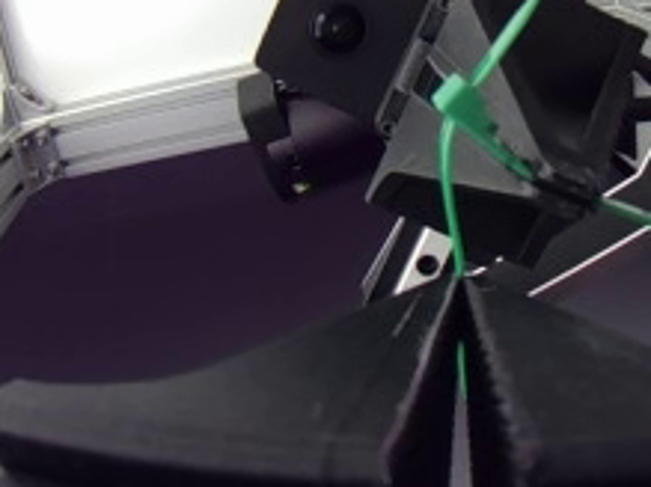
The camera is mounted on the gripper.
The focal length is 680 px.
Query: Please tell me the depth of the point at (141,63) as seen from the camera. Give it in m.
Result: roughly 0.74 m
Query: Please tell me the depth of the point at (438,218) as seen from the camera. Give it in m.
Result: roughly 0.17 m
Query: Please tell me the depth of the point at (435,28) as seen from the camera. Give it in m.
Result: roughly 0.19 m
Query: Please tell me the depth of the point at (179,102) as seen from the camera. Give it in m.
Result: roughly 0.73 m
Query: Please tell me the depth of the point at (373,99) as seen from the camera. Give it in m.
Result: roughly 0.20 m
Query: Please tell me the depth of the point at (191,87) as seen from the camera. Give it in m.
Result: roughly 0.72 m
